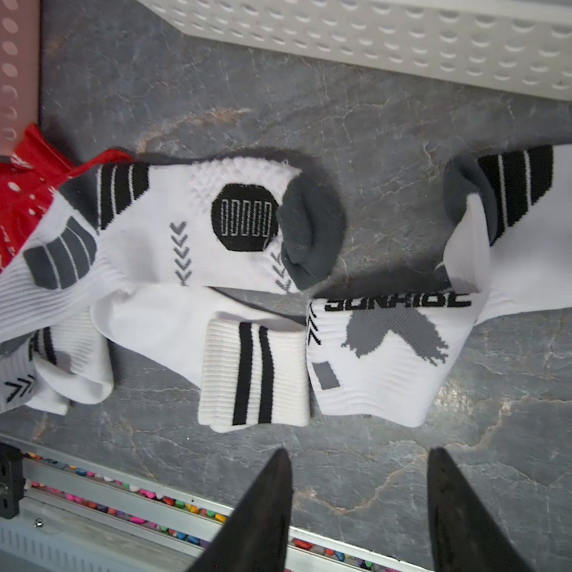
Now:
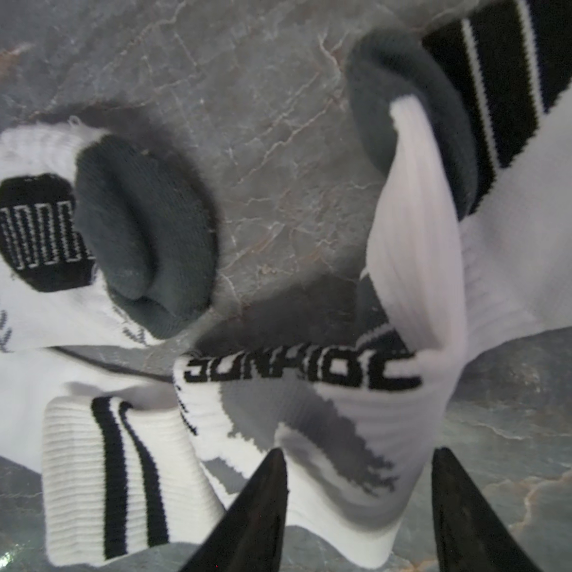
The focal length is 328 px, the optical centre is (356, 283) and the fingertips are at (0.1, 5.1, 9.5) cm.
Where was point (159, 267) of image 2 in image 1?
[314, 247]
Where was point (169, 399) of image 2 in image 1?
[293, 327]
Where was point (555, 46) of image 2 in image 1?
[539, 176]
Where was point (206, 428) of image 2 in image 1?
[328, 340]
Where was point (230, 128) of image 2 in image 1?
[364, 178]
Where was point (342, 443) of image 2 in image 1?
[424, 337]
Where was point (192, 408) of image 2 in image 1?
[322, 328]
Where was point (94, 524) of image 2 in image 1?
[228, 400]
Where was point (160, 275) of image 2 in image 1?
[312, 252]
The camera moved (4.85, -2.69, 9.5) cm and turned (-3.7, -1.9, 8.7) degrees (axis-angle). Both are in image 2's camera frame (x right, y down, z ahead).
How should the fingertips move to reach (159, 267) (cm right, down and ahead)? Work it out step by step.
Match in image 1: (314, 247)
Lens distortion: small
Without the rotation = (314, 247) rotated by (3.7, 1.9, -8.7) degrees = (318, 232)
Shift in x = 318 - 159 = 159 px
Pixels from centre = 318 - 356 = -38 px
Depth = (focal length * move right - pixels from centre * move ahead) / shift = (328 * 4.85 - (-38) * 9.5) / 159 = (1590.8 - (-361)) / 159 = 1951.8 / 159 = 12.3 cm
Right of the camera = (x - centre x) * depth / focal length = (159 - 356) * 12.3 / 328 = -7.4 cm
Down from the camera = (y - centre y) * depth / focal length = (267 - 283) * 12.3 / 328 = -0.6 cm
From the fingertips = (right, down, depth) - fingertips = (-7.4, -0.6, 12.3) - (0.1, 5.1, 9.5) = (-7.5, -5.7, 2.8) cm
Would closing now pinch that exact spot? no
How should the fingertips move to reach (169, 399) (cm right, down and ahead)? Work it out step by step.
Match in image 1: (293, 327)
Lens distortion: small
Without the rotation = (293, 327) rotated by (3.7, 1.9, -8.7) degrees = (310, 314)
Shift in x = 310 - 169 = 141 px
Pixels from centre = 310 - 356 = -46 px
Depth = (focal length * move right - pixels from centre * move ahead) / shift = (328 * 4.85 - (-46) * 9.5) / 141 = (1590.8 - (-437)) / 141 = 2027.8 / 141 = 14.4 cm
Right of the camera: about -8.2 cm
Down from the camera: about 4.7 cm
From the fingertips = (right, down, depth) - fingertips = (-8.2, 4.7, 14.4) - (0.1, 5.1, 9.5) = (-8.3, -0.4, 4.9) cm
Would closing now pinch that exact spot? no
